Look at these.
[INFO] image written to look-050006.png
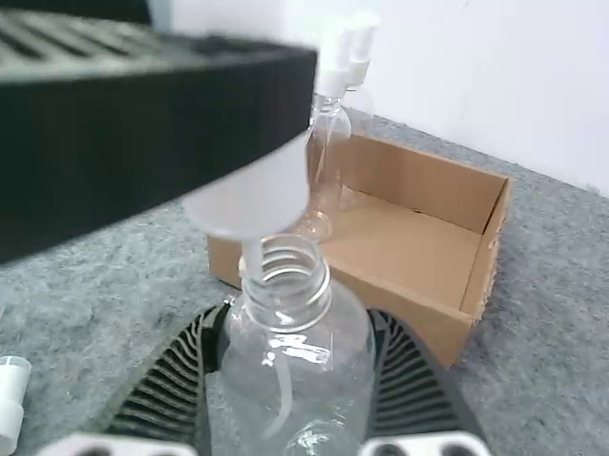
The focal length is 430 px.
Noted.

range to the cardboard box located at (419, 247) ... 32 cm
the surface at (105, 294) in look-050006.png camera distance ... 26 cm
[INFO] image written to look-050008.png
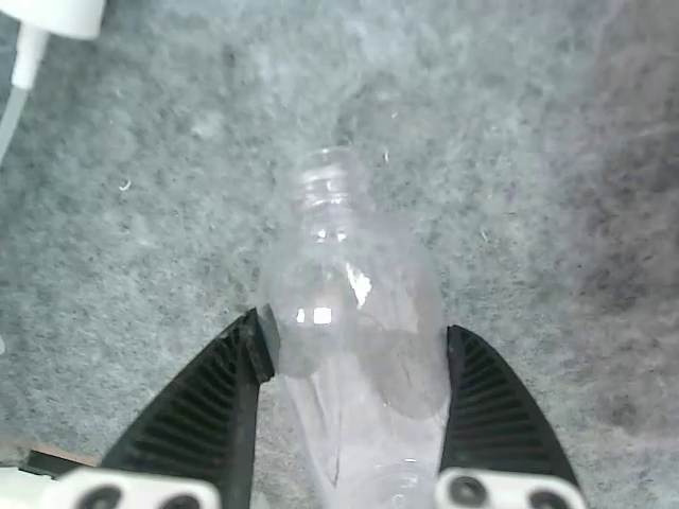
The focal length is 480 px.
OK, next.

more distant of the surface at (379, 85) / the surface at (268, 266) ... the surface at (268, 266)
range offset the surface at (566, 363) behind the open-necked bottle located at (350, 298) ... 3 cm
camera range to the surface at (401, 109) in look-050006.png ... 49 cm
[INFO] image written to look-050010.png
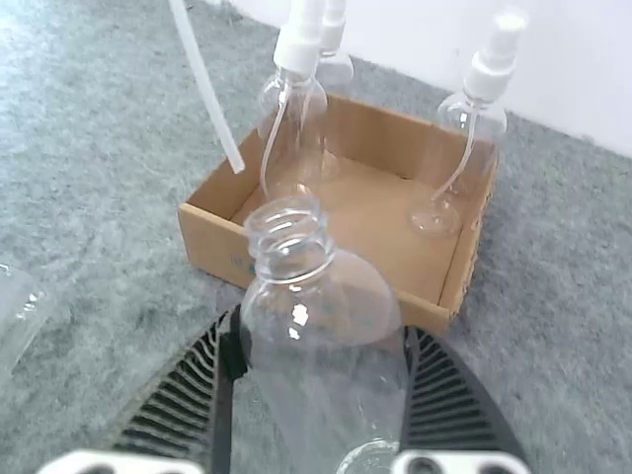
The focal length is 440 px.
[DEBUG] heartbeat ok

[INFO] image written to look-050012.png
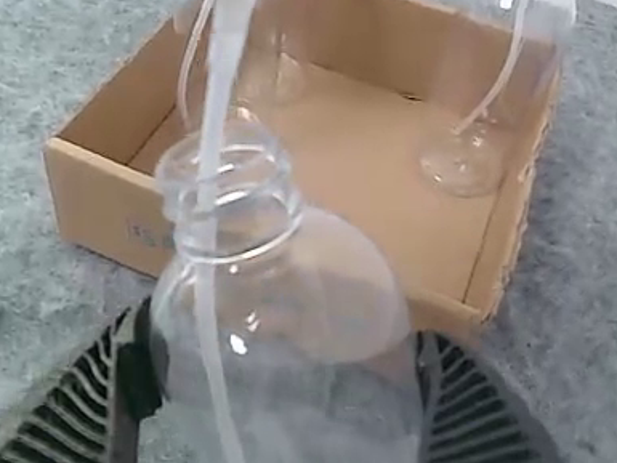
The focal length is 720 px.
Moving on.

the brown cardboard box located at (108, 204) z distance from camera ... 25 cm
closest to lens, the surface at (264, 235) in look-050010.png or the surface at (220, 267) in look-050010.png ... the surface at (264, 235) in look-050010.png
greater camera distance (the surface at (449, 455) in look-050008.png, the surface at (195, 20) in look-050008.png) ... the surface at (195, 20) in look-050008.png
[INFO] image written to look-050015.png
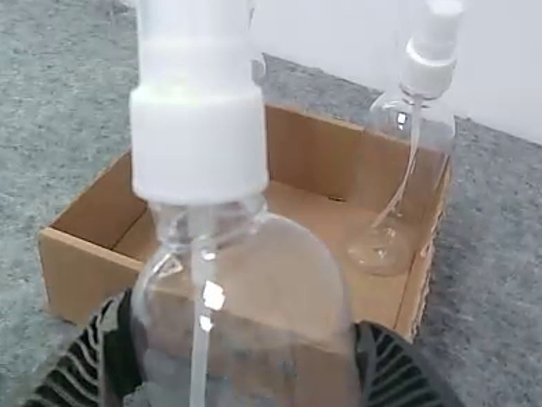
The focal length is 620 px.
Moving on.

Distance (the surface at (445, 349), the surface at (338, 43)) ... 28 cm
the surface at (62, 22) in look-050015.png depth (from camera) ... 53 cm
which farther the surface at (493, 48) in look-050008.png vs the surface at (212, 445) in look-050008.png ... the surface at (493, 48) in look-050008.png
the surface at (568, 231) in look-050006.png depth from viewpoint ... 36 cm
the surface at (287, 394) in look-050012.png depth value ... 13 cm
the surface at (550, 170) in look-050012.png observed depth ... 34 cm
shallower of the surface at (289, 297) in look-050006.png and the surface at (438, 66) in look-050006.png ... the surface at (289, 297) in look-050006.png
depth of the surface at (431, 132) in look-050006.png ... 48 cm
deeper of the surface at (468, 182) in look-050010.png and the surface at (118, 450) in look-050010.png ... the surface at (468, 182) in look-050010.png
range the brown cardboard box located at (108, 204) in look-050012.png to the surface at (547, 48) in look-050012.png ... 17 cm
